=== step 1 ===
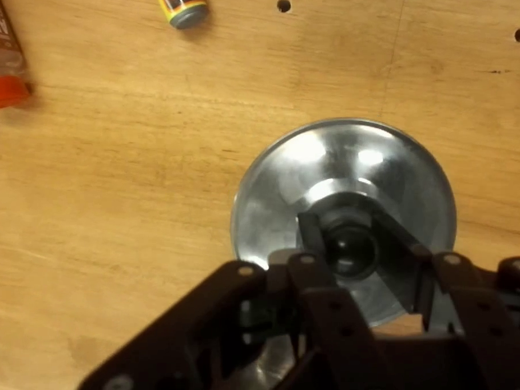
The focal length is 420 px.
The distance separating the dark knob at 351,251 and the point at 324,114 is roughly 16.5 cm.
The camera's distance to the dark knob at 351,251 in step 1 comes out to 16.3 cm.
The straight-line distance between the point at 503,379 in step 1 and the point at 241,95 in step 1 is 27.1 cm.
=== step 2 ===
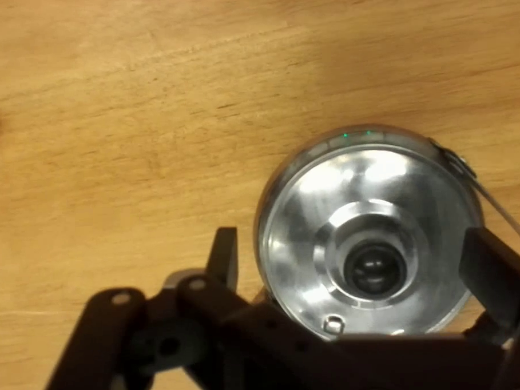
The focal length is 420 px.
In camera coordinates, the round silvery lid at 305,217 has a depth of 17.9 cm.
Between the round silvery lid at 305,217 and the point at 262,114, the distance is 10.0 cm.
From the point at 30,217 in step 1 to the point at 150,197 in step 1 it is 11.4 cm.
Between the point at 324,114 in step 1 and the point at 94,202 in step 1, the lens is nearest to the point at 324,114 in step 1.
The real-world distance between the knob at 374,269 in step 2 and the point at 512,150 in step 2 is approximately 13.4 cm.
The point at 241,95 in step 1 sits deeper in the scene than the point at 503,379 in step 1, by 24.2 cm.
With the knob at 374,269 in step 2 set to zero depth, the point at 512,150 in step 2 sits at 7.0 cm.
